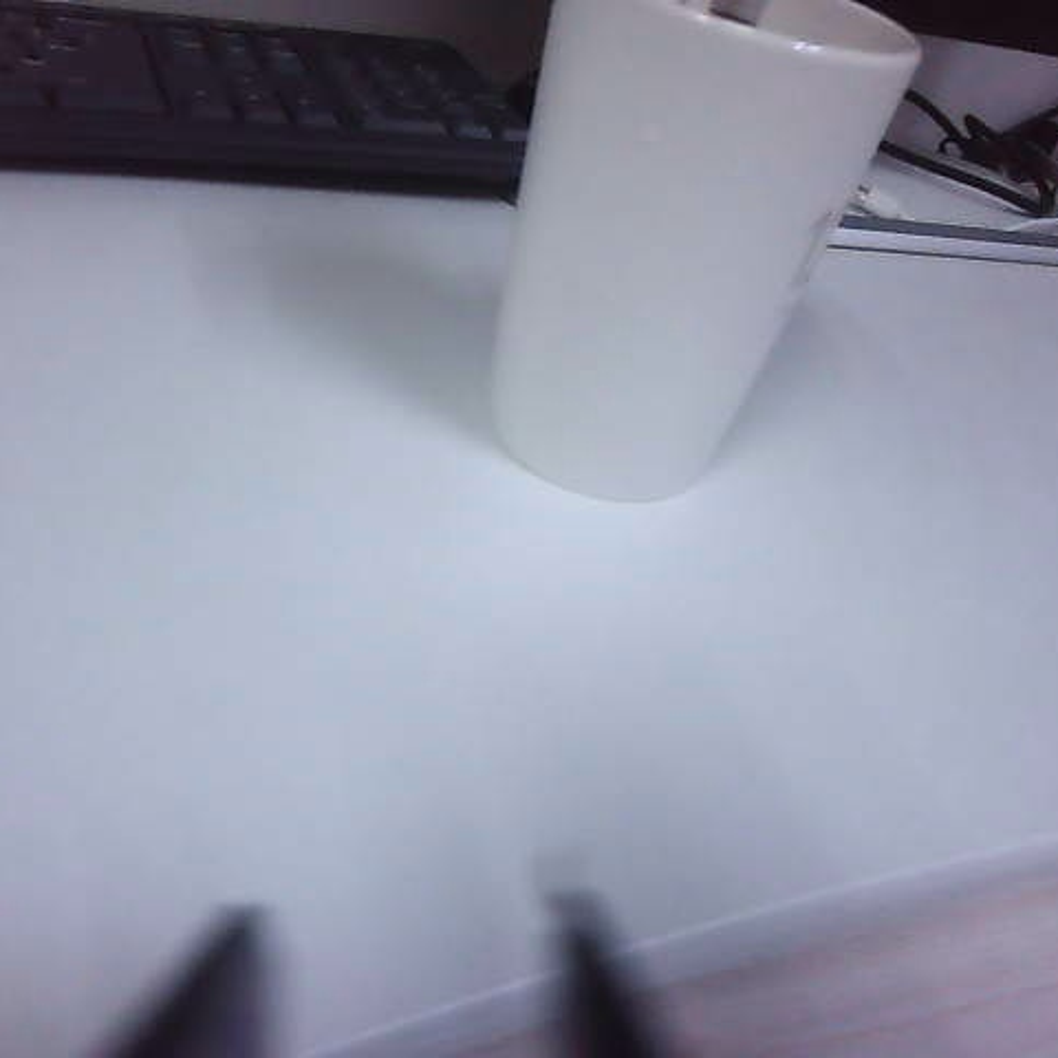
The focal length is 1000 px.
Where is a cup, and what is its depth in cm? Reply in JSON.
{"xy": [682, 241], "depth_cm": 22.0}
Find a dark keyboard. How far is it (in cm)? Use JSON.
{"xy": [117, 87], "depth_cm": 35.6}
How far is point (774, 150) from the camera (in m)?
0.21
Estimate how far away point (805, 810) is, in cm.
20.6
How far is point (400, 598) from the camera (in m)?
0.23
